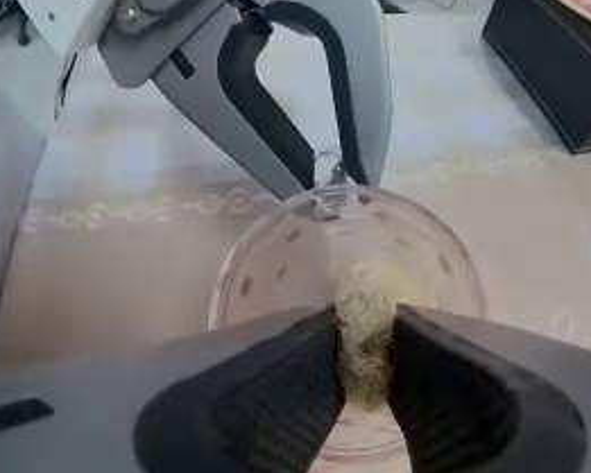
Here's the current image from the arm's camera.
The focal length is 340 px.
**Which is the far one, the spot at pixel column 209, row 71 or the spot at pixel column 293, row 442?**
spot at pixel column 209, row 71

**Which is the far one, the spot at pixel column 370, row 98 or the spot at pixel column 585, row 198?**
spot at pixel column 585, row 198

**Which is the far one, the spot at pixel column 410, row 392 or the spot at pixel column 202, row 313?**
spot at pixel column 202, row 313

**The spot at pixel column 420, row 193 closer than 10 cm to the lens?**
no

**Straight-line distance, the spot at pixel column 202, row 313 to the spot at pixel column 585, row 198, in cm? A rough figure will do. Just the number.**
31

